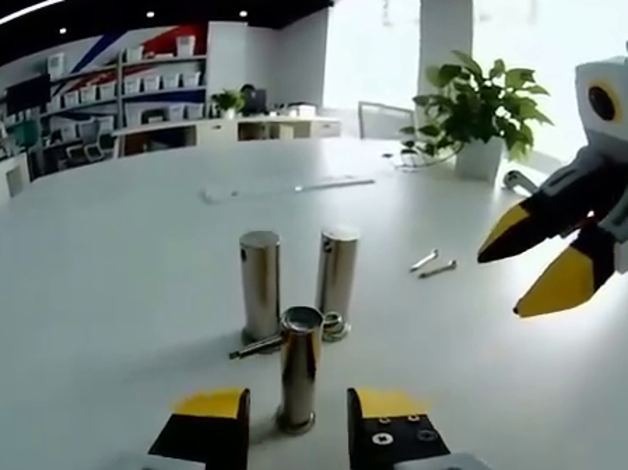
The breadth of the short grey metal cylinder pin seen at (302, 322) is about 12 millimeters.
